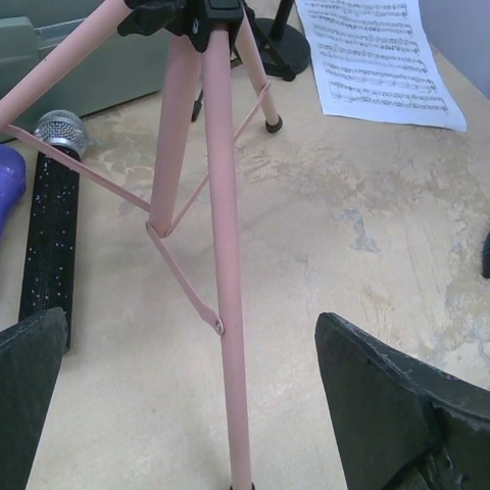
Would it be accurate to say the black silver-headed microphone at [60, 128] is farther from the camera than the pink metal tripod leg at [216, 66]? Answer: yes
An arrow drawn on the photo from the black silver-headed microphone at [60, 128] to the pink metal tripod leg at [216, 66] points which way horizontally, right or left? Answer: right
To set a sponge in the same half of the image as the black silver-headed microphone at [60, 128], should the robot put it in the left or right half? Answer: left
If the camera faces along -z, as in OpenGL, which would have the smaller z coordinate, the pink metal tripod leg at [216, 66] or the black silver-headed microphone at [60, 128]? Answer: the black silver-headed microphone
